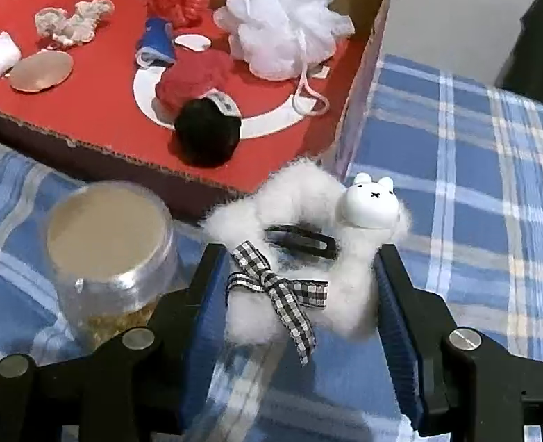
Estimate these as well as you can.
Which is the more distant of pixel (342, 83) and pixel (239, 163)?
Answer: pixel (342, 83)
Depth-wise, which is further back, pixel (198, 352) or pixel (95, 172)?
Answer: pixel (95, 172)
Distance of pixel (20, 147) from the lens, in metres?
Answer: 0.222
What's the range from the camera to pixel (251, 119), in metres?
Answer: 0.279
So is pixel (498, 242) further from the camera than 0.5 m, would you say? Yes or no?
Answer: no
